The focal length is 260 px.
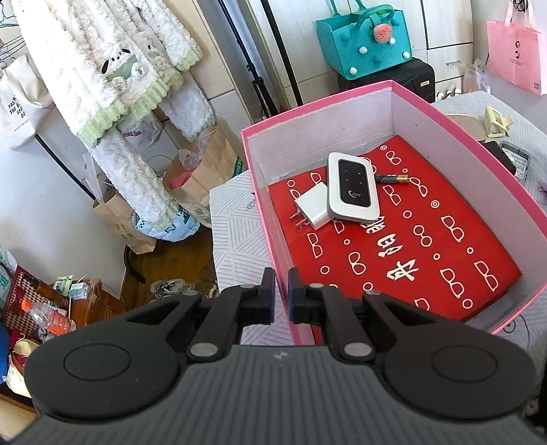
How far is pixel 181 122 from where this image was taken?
91.1cm

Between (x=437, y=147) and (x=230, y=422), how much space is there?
298 mm

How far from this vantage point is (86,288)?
0.578 meters

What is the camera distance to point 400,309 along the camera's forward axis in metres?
0.076

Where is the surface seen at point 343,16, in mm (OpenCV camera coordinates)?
(239, -705, 674)

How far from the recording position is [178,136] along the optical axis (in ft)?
3.619

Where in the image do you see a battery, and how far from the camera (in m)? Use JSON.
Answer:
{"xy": [392, 178], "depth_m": 0.278}

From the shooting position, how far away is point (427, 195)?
24.9 cm

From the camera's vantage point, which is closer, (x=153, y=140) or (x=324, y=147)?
(x=324, y=147)

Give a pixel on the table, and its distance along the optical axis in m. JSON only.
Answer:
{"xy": [234, 242], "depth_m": 0.325}

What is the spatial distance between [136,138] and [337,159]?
98.9 cm

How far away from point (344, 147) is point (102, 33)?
2.054 feet

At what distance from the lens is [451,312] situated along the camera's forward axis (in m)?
0.172

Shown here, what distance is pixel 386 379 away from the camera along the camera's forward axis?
1.91 inches

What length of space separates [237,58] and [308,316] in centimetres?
120.4

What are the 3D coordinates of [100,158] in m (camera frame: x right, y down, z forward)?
(-0.425, -0.153, 0.527)

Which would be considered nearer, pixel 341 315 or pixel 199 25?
pixel 341 315

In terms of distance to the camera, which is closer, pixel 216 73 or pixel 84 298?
pixel 84 298

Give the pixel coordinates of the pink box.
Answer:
(266, 221)

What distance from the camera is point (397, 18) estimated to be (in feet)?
1.901

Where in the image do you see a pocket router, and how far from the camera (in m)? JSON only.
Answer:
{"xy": [352, 185], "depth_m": 0.283}

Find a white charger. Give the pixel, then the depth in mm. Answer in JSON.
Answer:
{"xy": [313, 205], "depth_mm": 286}
